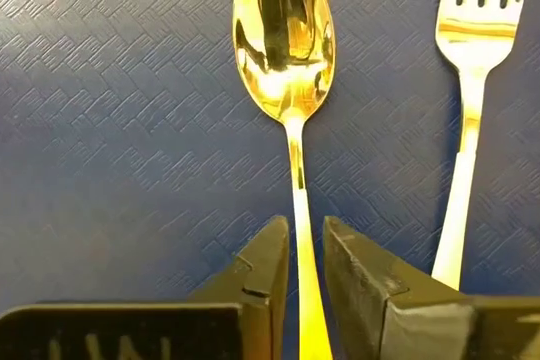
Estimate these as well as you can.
Input: Could you tell me how far to the left or right the spoon is from the fingers in centimetres? Leave out the unit. Count left as positive.
Output: 1.1
Input: For this frame, decide whether the end effector is aligned with the fork to within 4 cm.
Output: No
Input: What distance is the fork from the camera at in centimetres? Leave out the unit.
Output: 10.8
Input: Estimate how much forward motion is left before the fingertips come level with the spoon. Measure in centimetres. Leave out the unit.
Output: 2.9
